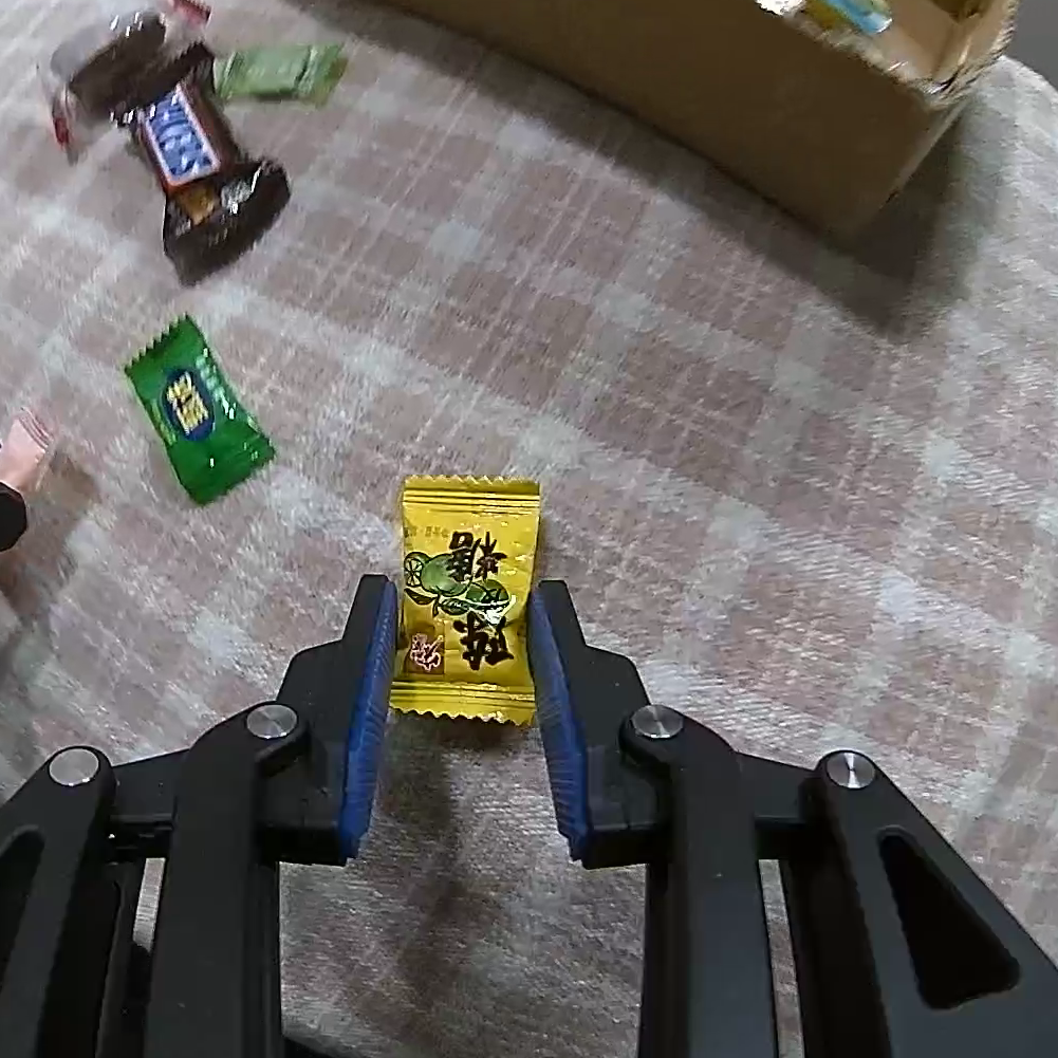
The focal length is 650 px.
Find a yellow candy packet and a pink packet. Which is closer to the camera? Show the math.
Yellow candy packet: at (467, 590), depth ≈ 11.8 cm
Pink packet: at (26, 458), depth ≈ 14.1 cm
Comparison: 11.8 < 14.1
Answer: yellow candy packet
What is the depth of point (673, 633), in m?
0.130
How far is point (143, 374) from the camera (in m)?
0.160
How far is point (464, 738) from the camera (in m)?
0.130
